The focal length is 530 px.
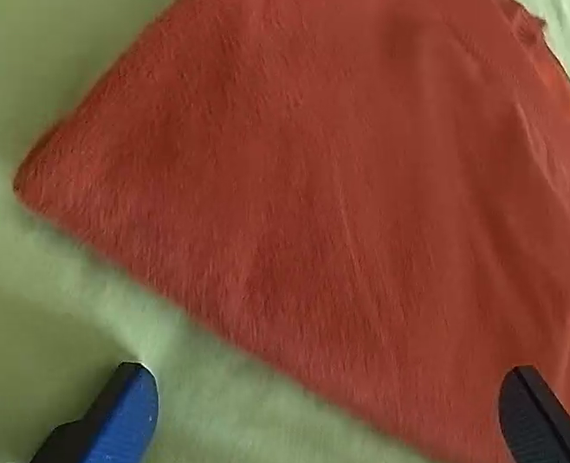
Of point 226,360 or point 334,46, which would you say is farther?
point 334,46

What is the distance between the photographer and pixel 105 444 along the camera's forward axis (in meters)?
0.090

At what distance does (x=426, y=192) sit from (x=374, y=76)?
0.050m

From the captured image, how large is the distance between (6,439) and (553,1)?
48.0 cm

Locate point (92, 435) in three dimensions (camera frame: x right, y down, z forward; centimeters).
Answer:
(-3.6, 3.7, 8.9)

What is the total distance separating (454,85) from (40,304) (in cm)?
19.6

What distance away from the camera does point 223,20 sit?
0.543ft

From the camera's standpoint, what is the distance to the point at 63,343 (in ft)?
0.374

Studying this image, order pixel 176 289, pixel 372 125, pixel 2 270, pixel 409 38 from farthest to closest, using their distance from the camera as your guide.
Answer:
pixel 409 38 > pixel 372 125 > pixel 176 289 > pixel 2 270

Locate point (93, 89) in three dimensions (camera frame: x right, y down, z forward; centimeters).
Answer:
(-5.3, -3.8, 13.6)

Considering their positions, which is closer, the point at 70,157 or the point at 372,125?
the point at 70,157

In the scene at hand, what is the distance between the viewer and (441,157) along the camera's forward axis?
0.208 meters

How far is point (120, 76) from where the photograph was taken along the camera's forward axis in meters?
0.140

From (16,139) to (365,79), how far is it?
128 mm

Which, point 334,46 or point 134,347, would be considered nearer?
point 134,347

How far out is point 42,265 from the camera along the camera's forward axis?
0.385ft

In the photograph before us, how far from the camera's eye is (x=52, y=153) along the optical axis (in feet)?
0.406

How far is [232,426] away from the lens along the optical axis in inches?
5.09

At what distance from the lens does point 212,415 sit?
0.420ft

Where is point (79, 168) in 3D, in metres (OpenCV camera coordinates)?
(-0.052, -0.016, 0.127)

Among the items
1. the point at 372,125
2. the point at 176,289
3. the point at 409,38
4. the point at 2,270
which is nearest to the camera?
the point at 2,270
